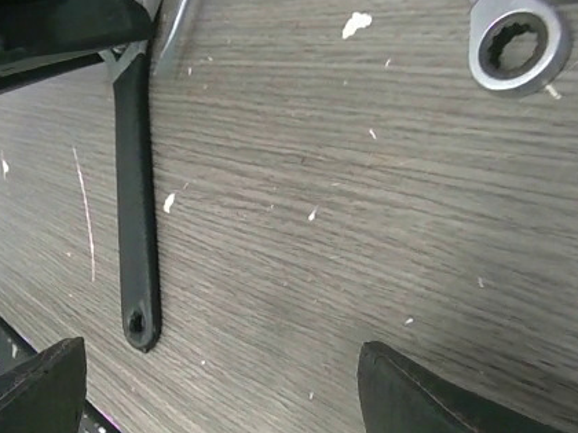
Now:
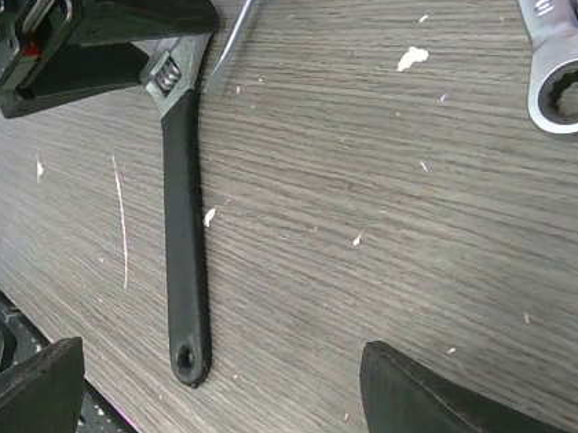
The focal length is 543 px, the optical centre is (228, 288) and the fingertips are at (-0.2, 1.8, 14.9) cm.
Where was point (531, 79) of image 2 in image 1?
[471, 36]
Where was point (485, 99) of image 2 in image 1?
[429, 61]
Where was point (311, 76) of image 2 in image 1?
[259, 51]
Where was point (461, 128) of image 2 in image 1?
[407, 92]
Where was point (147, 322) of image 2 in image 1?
[116, 313]
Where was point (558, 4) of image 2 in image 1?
out of view
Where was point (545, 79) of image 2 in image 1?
[484, 34]
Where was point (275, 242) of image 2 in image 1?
[234, 223]
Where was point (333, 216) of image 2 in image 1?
[288, 192]
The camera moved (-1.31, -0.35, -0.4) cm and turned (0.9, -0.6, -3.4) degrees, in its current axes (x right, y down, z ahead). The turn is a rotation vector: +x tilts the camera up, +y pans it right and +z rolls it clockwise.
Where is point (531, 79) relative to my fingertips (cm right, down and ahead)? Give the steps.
Same point in image 1: (471, 36)
Lens distortion: small
Corrected for the turn = (471, 36) rotated by (-0.9, 0.6, 3.4) degrees = (490, 60)
Shift in x = 490 - 531 = -41 px
Pixels from centre = 490 - 228 = 262 px
Depth = (focal length * move right - pixels from centre * move ahead) / shift = (543 * (-1.31) - 262 * (-0.4)) / (-41) = (-711.33 - (-104.8)) / (-41) = -606.53 / (-41) = 14.8 cm
Right of the camera ≈ 8.4 cm
Down from the camera ≈ -5.8 cm
Offset = (right, down, depth) - fingertips = (8.4, -5.8, 14.8) - (-0.2, 1.8, 14.9) = (8.6, -7.6, -0.1) cm
Is that point where the fingertips would close? no
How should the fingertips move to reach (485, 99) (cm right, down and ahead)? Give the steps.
Same point in image 1: (429, 61)
Lens distortion: small
Corrected for the turn = (429, 61) rotated by (-0.9, 0.6, 3.4) degrees = (447, 82)
Shift in x = 447 - 485 = -38 px
Pixels from centre = 447 - 228 = 219 px
Depth = (focal length * move right - pixels from centre * move ahead) / shift = (543 * (-1.31) - 219 * (-0.4)) / (-38) = (-711.33 - (-87.6)) / (-38) = -623.73 / (-38) = 16.4 cm
Right of the camera ≈ 7.9 cm
Down from the camera ≈ -5.8 cm
Offset = (right, down, depth) - fingertips = (7.9, -5.8, 16.4) - (-0.2, 1.8, 14.9) = (8.1, -7.6, 1.5) cm
Is that point where the fingertips would close? no
